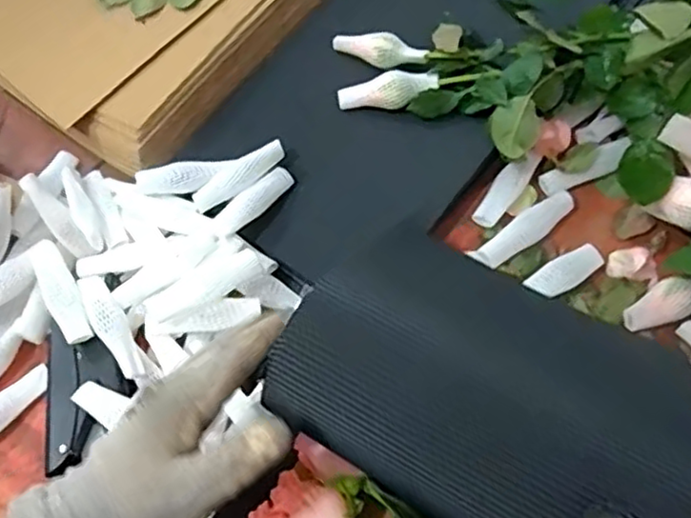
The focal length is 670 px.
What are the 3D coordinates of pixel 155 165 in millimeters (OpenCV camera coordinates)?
(-158, -78, 547)

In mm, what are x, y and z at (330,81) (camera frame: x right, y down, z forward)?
(-15, -160, 612)

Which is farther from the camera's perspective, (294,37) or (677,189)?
(294,37)

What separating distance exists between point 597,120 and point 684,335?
0.200 m

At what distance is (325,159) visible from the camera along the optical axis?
23.06 inches

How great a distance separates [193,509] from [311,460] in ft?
0.392

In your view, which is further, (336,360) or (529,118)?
(529,118)

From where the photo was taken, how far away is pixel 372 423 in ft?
1.127

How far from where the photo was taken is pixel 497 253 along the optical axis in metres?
0.557

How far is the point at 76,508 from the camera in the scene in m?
0.303

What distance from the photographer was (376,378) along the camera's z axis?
0.345 metres

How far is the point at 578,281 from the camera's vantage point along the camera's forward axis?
55.2cm

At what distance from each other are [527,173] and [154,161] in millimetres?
317

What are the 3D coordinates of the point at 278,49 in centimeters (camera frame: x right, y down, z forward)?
(-6.2, -19.2, 61.3)

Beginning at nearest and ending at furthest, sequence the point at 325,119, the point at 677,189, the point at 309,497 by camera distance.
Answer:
the point at 309,497
the point at 677,189
the point at 325,119

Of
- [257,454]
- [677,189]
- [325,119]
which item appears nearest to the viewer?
[257,454]

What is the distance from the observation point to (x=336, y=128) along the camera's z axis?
1.957ft

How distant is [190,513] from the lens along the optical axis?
1.006 ft

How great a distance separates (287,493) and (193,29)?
0.417 metres

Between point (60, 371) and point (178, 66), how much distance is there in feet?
0.927

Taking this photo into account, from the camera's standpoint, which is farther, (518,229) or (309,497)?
(518,229)

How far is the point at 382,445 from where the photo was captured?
1.127 ft

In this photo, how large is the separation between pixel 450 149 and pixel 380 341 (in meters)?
0.284
